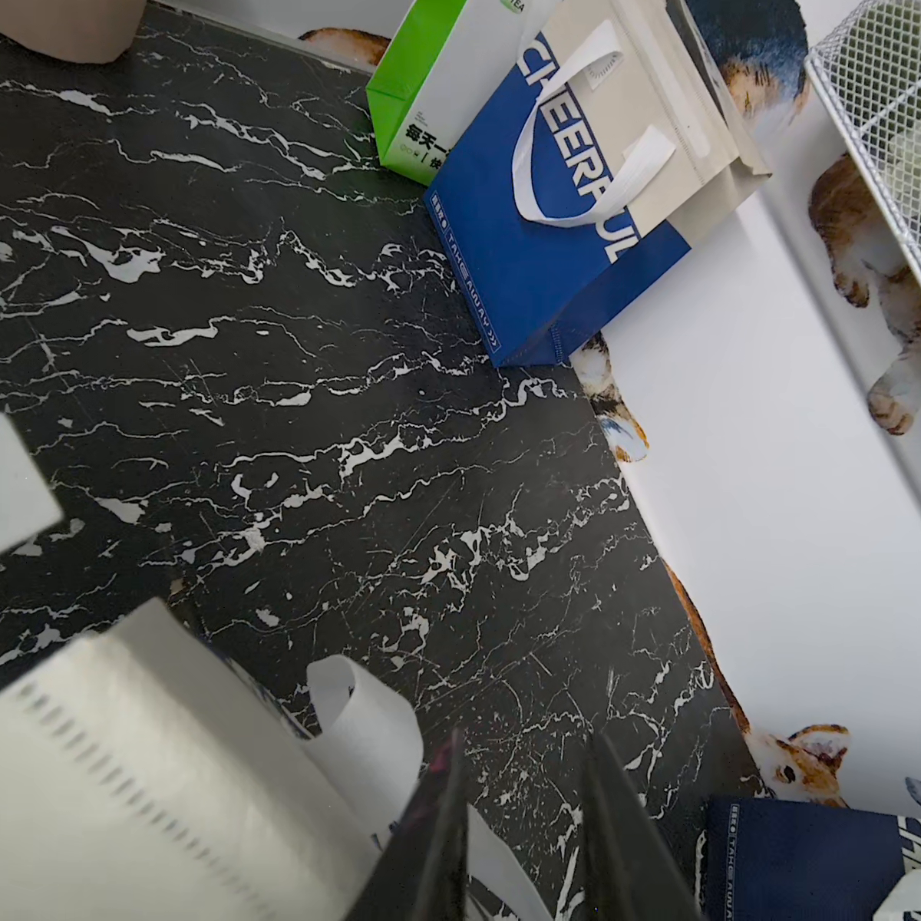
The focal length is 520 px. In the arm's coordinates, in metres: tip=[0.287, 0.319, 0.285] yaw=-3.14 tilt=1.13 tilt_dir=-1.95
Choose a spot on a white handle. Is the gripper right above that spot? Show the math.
White handle: at (648, 155)
Spot straight below the gripper: (530, 761)
Error right in the picture ≈ 0.137 m
Error up in the picture ≈ 0.380 m
Picture right, in the arm's axes = (cos(yaw), sin(yaw)) = (cos(-3.14), sin(-3.14)) = (-1.000, -0.002)
Picture up, in the arm's axes = (-sin(yaw), cos(yaw)) = (0.002, -1.000)
Move = error right * picture right + error up * picture up = 0.137 * (-1.000, -0.002) + 0.380 * (0.002, -1.000) = (-0.136, -0.380) m
Goal = tip + move = (0.287, 0.319) + (-0.136, -0.380) = (0.151, -0.061) m
Length of the move = sqrt((-0.136)^2 + (-0.380)^2) = 0.404 m
Lined up (within 0.02 m)? 0.404 >= 0.02, so no
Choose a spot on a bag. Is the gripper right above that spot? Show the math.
Bag: at (607, 126)
Spot straight below the gripper: (530, 761)
Error right in the picture ≈ 0.119 m
Error up in the picture ≈ 0.426 m
Picture right, in the arm's axes = (cos(yaw), sin(yaw)) = (cos(-3.14), sin(-3.14)) = (-1.000, -0.002)
Picture up, in the arm's axes = (-sin(yaw), cos(yaw)) = (0.002, -1.000)
Move = error right * picture right + error up * picture up = 0.119 * (-1.000, -0.002) + 0.426 * (0.002, -1.000) = (-0.118, -0.426) m
Goal = tip + move = (0.287, 0.319) + (-0.118, -0.426) = (0.169, -0.107) m
Length of the move = sqrt((-0.118)^2 + (-0.426)^2) = 0.442 m
Lined up (within 0.02 m)? 0.442 >= 0.02, so no
